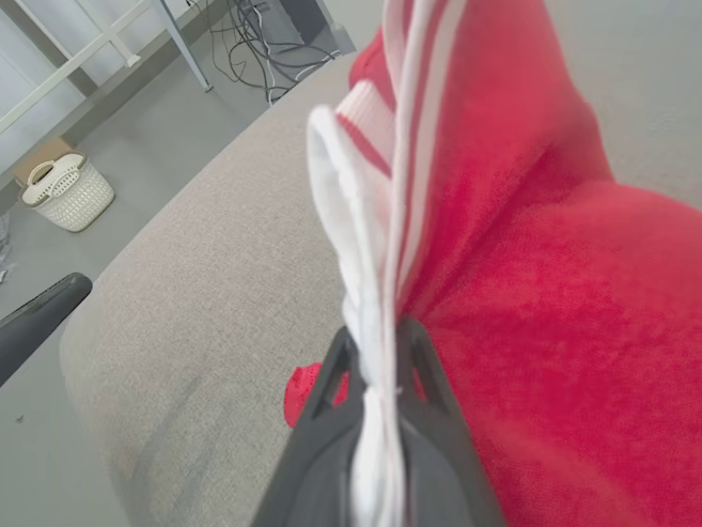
<question>How far away from the viewer does the spot at pixel [236, 468] sit, in m? No need to be exact.</question>
<answer>0.30 m</answer>
<question>How far is the spot at pixel [183, 93] from me, looking through this camera, in m? No need to be exact.</question>
<answer>1.72 m</answer>
<question>Could you figure out which of the spot at pixel [68, 222] and the spot at pixel [165, 249] is farther away?</question>
<answer>The spot at pixel [68, 222]</answer>
<question>What's the camera's distance to the spot at pixel [165, 228], in m? No need to be exact.</question>
<answer>0.57 m</answer>
<question>From the camera's point of view, is the spot at pixel [128, 444] or the spot at pixel [223, 463] farther away?</question>
<answer>The spot at pixel [128, 444]</answer>
